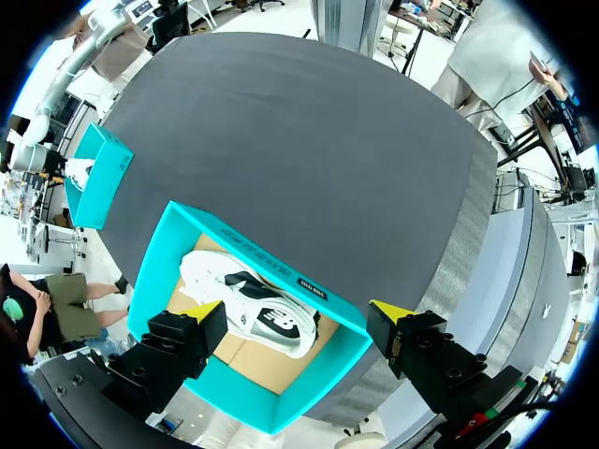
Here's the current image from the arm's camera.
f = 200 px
The range from the camera to the surface at <182, 152> is 17.1 in.
The picture puts the surface at <257, 221> at a depth of 15.7 in.
Going straight from the surface at <210, 173> to the surface at <303, 82> covers 13.5 in.
The camera depth at the surface at <248, 348> is 14.5 in.
The estimated depth of the surface at <335, 239> from the camera is 15.1 in.
In this image, the depth of the surface at <453, 238> is roughly 14.3 in.
